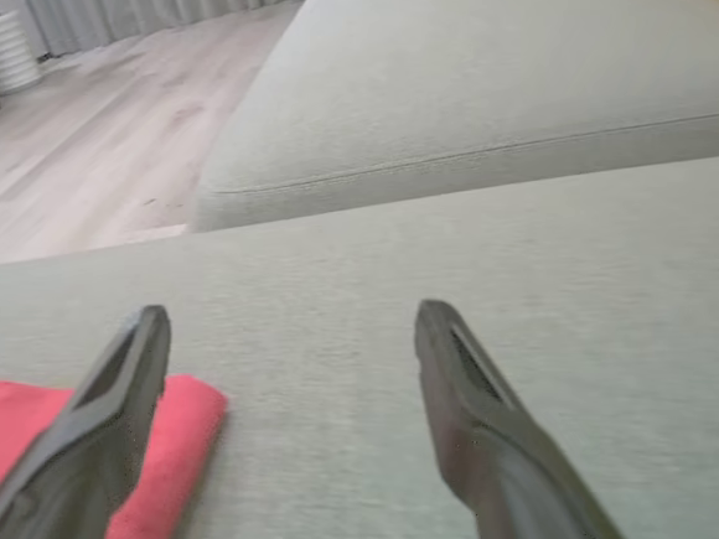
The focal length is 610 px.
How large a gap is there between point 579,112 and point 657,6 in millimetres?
223

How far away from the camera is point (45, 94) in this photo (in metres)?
2.751

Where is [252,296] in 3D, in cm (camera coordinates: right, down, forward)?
(-5.2, 1.3, 29.2)

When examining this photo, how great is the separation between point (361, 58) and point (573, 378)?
20.68 inches

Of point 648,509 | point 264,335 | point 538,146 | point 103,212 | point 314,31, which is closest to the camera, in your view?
point 648,509

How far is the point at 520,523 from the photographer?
0.072m

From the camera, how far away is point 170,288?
31.7 cm

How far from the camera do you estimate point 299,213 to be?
52.9cm

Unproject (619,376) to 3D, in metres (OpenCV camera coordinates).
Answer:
(0.083, 0.035, 0.210)

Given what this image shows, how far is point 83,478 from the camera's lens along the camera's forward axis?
2.91 inches

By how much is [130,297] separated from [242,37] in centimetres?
269.4

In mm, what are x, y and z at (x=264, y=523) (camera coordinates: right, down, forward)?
(-29, 77, 182)

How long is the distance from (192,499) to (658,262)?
20.1 centimetres

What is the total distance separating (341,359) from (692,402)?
11.5 centimetres

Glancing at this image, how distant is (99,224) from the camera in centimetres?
134.9

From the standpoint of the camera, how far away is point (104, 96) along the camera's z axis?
2429mm

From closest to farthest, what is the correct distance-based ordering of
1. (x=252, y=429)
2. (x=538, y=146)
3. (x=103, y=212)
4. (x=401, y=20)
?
(x=252, y=429) < (x=538, y=146) < (x=401, y=20) < (x=103, y=212)

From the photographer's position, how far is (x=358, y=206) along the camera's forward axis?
20.59 inches

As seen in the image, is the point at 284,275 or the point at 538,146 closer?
the point at 284,275

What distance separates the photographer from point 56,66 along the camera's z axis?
334.8cm

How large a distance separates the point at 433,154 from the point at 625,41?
20.5 centimetres

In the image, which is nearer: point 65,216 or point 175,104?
point 65,216
